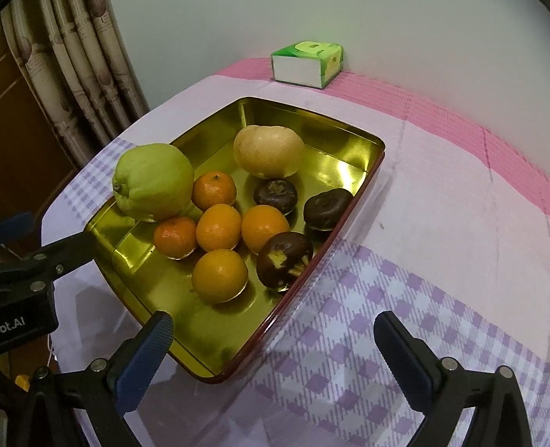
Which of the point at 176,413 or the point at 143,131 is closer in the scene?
the point at 176,413

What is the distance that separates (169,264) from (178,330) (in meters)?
0.059

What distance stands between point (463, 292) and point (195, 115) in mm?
411

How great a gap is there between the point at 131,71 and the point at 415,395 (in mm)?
1235

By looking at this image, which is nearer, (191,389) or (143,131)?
(191,389)

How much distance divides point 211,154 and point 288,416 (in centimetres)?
26.8

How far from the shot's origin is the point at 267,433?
11.4 centimetres

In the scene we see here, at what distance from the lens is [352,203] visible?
157 millimetres

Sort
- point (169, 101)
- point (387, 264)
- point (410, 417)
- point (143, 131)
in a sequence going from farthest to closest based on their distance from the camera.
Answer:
point (169, 101)
point (143, 131)
point (387, 264)
point (410, 417)

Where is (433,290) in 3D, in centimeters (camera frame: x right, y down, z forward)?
(13.3, 5.2, 16.2)

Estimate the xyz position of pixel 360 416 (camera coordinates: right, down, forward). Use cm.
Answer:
(5.9, 12.9, 11.5)

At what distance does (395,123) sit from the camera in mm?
299

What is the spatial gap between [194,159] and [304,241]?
16.4 centimetres

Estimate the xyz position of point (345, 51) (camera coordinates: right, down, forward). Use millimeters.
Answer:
(143, -360, 386)

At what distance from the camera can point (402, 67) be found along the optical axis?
1.129 feet

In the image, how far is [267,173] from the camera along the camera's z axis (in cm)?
20.7

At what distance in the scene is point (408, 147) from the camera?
26.6cm

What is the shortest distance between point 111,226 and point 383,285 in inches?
9.65

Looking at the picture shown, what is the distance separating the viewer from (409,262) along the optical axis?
17.8 cm

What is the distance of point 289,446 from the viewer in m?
0.107

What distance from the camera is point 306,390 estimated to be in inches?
5.15

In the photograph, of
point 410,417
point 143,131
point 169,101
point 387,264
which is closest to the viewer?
point 410,417
